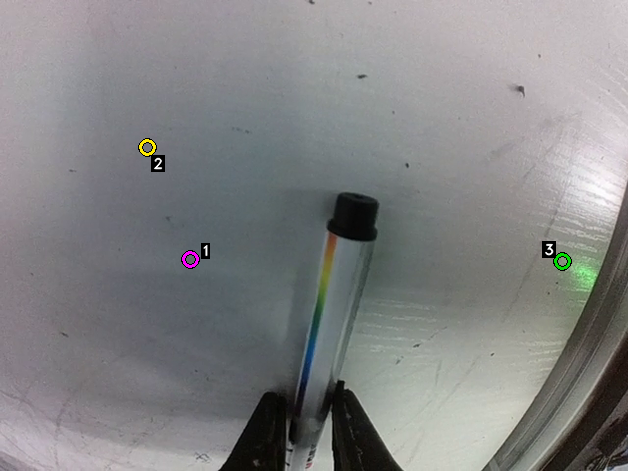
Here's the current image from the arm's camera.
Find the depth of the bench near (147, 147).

6.9 cm

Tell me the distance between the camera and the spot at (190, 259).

7.8 cm

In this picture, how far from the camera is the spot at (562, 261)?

8.8 cm

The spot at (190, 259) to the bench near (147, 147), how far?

2.8 cm

